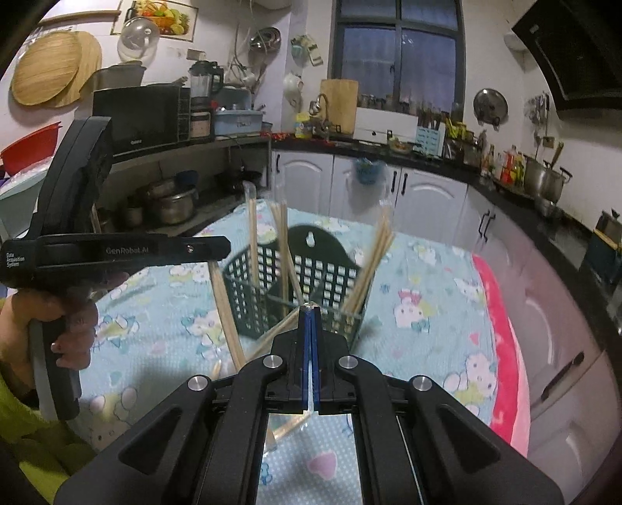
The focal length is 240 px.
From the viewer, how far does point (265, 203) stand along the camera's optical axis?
80.0 cm

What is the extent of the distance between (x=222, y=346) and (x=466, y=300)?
465mm

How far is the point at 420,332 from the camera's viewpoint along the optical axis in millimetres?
347

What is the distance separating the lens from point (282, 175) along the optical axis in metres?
1.531

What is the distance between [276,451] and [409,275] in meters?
0.426

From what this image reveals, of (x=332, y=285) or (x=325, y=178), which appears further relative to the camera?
(x=325, y=178)

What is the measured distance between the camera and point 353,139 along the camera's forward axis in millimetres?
1735

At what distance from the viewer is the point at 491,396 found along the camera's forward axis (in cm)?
22.1

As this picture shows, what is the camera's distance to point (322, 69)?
1549mm

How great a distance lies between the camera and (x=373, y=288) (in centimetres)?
44.6

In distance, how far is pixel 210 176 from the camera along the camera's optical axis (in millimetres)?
1494

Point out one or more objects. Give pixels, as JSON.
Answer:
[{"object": "yellow-green sleeve", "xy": [27, 447]}]

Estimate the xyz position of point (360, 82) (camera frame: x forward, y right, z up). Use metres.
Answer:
(1.603, 0.441, 1.469)

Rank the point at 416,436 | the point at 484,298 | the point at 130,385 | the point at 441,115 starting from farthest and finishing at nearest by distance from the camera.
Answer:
1. the point at 441,115
2. the point at 484,298
3. the point at 130,385
4. the point at 416,436

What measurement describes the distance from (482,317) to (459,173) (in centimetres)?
106.9

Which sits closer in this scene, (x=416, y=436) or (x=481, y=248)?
(x=416, y=436)

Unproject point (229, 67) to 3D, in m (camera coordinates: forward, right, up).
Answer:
(1.234, -0.560, 1.333)

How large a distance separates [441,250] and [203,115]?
111.4 centimetres
